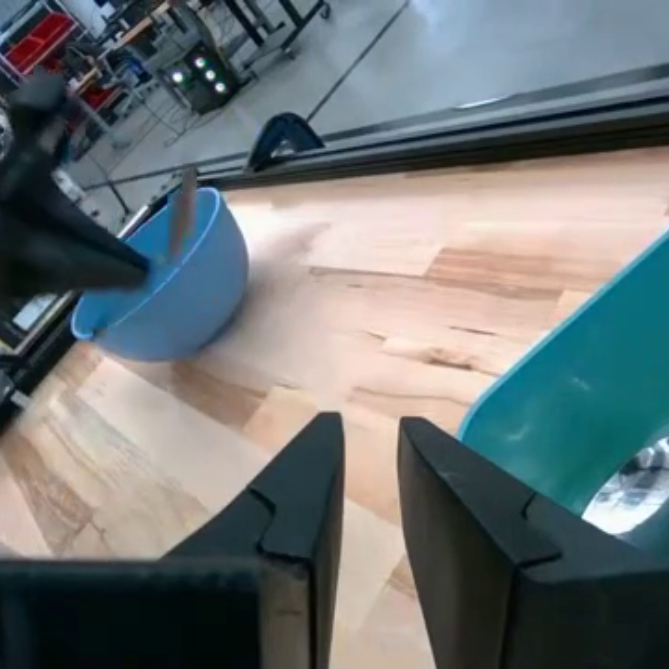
### If the camera turned away from the teal bin at column 627, row 380 by mistake, from which edge of the view would the teal bin at column 627, row 380 leave, left or right? Format: JSON
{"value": "right"}

### If only the right half of the picture were kept, would the part of the teal bin at column 627, row 380 be cropped out? Format: JSON
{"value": "no"}

